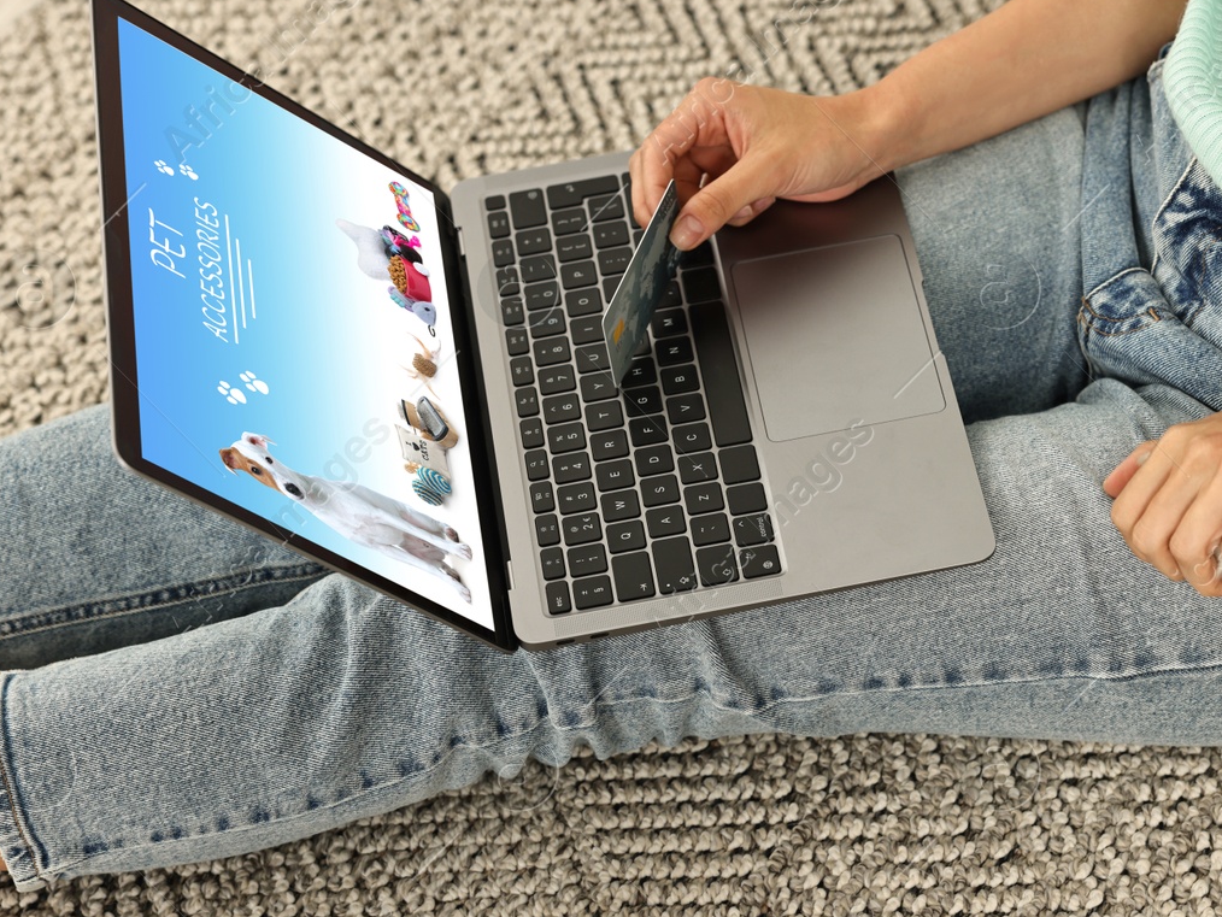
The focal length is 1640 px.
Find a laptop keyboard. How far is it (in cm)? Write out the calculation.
Location: (629, 436)
Edges: (552, 186), (682, 591)
Span in pixels = sqrt((682 - 552)**2 + (591 - 186)**2) = 425 px
Real span ~ 20.1 cm
Distance = focal length * real span / span in pixels = 1640 * 20.1 / 425 = 77.6 cm
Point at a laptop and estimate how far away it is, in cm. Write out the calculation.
Location: (509, 369)
Edges: (109, 245), (980, 507)
Span in pixels = sqrt((980 - 109)**2 + (507 - 245)**2) = 910 px
Real span ~ 41.7 cm
Distance = focal length * real span / span in pixels = 1640 * 41.7 / 910 = 75.2 cm
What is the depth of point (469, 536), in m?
0.74
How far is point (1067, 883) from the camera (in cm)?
90.4
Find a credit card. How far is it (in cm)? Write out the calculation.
Location: (642, 287)
Edges: (614, 378), (675, 186)
Span in pixels = sqrt((675 - 614)**2 + (378 - 186)**2) = 201 px
Real span ~ 9.2 cm
Distance = focal length * real span / span in pixels = 1640 * 9.2 / 201 = 75.1 cm
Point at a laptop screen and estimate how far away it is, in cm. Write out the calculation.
Location: (295, 330)
Edges: (122, 17), (469, 624)
Span in pixels = sqrt((469 - 122)**2 + (624 - 17)**2) = 699 px
Real span ~ 30.6 cm
Distance = focal length * real span / span in pixels = 1640 * 30.6 / 699 = 71.8 cm
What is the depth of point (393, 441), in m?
0.73
